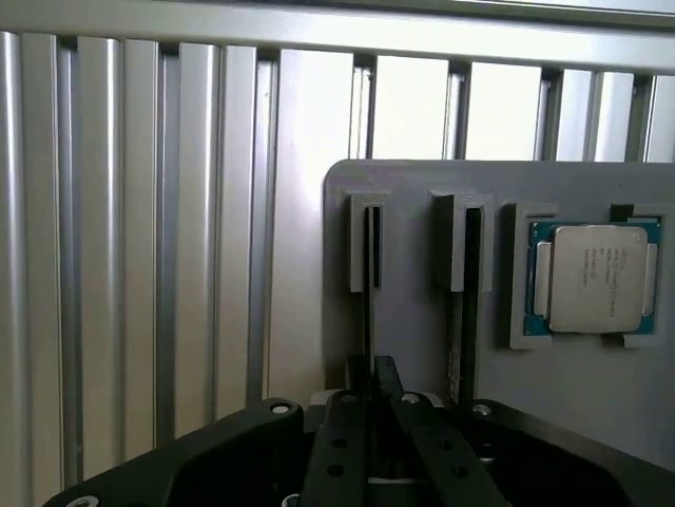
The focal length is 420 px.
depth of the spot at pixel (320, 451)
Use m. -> Roughly 0.085 m.
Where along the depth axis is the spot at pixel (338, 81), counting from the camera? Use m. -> Roughly 0.171 m.
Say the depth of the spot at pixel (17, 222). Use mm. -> Roughly 169 mm.
